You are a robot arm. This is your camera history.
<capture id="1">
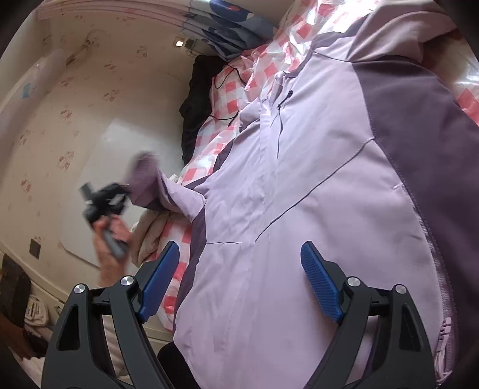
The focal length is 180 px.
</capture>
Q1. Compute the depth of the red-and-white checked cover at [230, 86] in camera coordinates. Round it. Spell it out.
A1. eighty-two centimetres

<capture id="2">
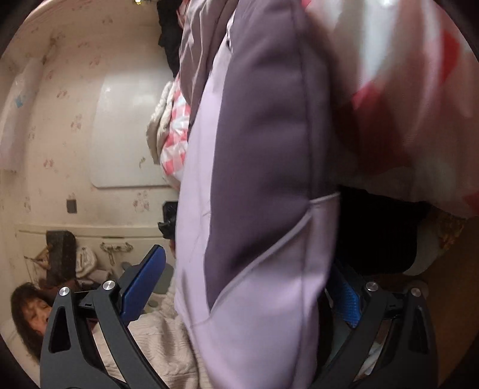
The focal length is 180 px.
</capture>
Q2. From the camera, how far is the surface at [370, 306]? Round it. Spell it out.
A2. five centimetres

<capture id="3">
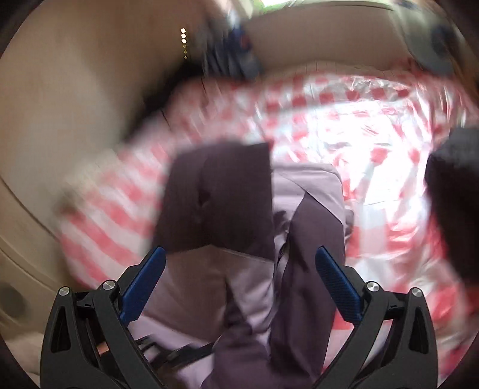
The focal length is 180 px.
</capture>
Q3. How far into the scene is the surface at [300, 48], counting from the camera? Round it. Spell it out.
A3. eighty centimetres

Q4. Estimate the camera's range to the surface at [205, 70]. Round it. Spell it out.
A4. one hundred two centimetres

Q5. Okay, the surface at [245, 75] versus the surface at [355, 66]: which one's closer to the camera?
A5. the surface at [355, 66]

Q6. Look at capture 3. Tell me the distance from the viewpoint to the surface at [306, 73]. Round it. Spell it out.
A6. seventy-seven centimetres

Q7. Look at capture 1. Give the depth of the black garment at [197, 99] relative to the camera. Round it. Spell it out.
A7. ninety-five centimetres

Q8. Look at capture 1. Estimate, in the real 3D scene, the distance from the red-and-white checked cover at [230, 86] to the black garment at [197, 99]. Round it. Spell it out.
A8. twenty-three centimetres

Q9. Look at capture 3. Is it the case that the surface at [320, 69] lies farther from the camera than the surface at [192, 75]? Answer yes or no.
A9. no

